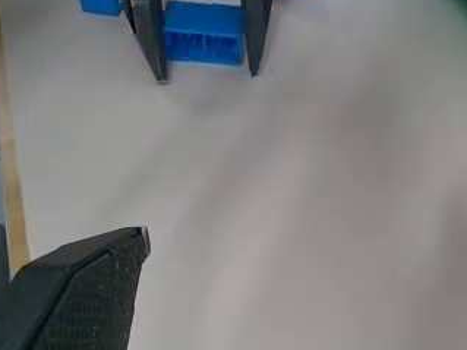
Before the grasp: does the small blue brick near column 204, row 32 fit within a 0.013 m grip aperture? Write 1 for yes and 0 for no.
0
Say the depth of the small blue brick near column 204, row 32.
223 mm.
